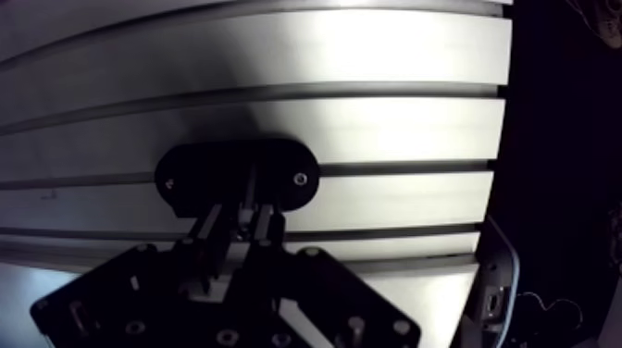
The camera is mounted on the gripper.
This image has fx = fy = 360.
- In this image, which is closer: the surface at column 118, row 139 or the surface at column 162, row 18?
- the surface at column 162, row 18
- Where along the depth axis is the surface at column 233, row 330, counting from the camera? Round it. Say it as you would aloud.
- eight centimetres
- depth check: the surface at column 81, row 143 beyond the surface at column 181, row 42?
- yep
- Compute the depth of the surface at column 40, row 272 in camera coordinates. Round it. Say it as you would aloud.
- twenty-six centimetres
